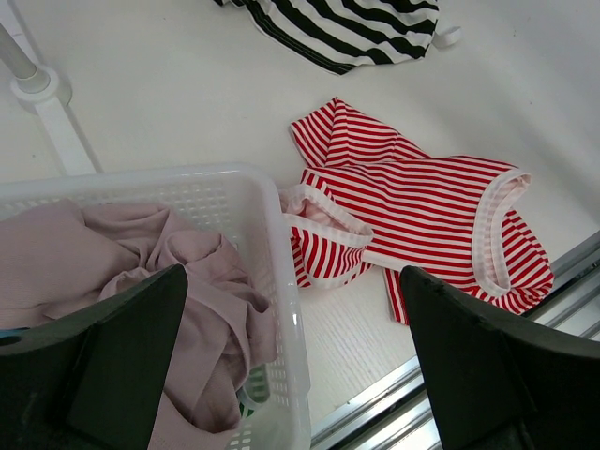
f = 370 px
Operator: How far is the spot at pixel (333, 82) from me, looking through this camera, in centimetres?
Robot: Roughly 49.7 centimetres.
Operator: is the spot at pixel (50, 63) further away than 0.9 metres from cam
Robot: Nope
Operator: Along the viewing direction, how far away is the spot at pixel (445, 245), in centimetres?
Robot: Its depth is about 39.5 centimetres.
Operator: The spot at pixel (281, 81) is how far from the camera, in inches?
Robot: Maybe 19.4 inches.
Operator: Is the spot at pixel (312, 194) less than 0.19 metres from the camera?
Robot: Nope
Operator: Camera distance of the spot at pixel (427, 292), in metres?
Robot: About 0.124 metres from the camera.
